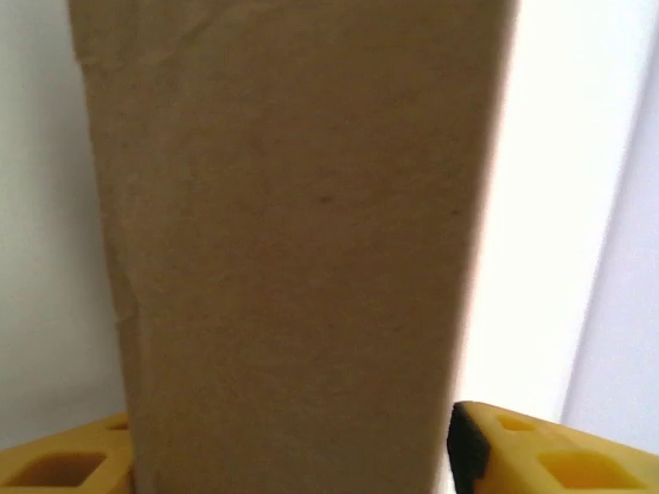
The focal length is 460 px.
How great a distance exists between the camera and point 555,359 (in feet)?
1.428

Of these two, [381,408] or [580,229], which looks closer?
[381,408]

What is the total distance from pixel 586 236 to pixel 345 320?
0.398 meters

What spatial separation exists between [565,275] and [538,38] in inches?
8.64

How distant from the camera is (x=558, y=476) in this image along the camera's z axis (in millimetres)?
71

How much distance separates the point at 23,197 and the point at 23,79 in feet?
0.069

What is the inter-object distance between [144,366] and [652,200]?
0.483 metres

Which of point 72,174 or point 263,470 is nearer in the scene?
point 263,470

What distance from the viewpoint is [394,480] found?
0.068 meters

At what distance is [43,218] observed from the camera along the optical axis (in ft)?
0.288

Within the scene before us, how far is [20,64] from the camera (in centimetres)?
7.9

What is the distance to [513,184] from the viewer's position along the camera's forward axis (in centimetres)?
25.1

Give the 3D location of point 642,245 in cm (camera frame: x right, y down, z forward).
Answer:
(29.5, -0.1, 44.0)

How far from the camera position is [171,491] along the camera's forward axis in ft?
0.222

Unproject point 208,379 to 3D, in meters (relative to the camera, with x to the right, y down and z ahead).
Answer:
(-0.017, 0.018, 0.063)

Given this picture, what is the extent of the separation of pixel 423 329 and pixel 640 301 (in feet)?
1.621

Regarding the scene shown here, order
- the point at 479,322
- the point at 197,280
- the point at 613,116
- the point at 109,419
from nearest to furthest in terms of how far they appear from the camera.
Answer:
the point at 197,280, the point at 109,419, the point at 479,322, the point at 613,116

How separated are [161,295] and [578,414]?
1.985ft

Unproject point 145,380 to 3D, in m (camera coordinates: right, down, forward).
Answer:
(-0.026, 0.019, 0.063)

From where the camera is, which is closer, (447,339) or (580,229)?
(447,339)

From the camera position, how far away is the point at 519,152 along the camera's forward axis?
0.806 feet

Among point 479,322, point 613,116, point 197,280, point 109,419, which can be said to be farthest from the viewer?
point 613,116

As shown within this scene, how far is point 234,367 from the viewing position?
6.3cm
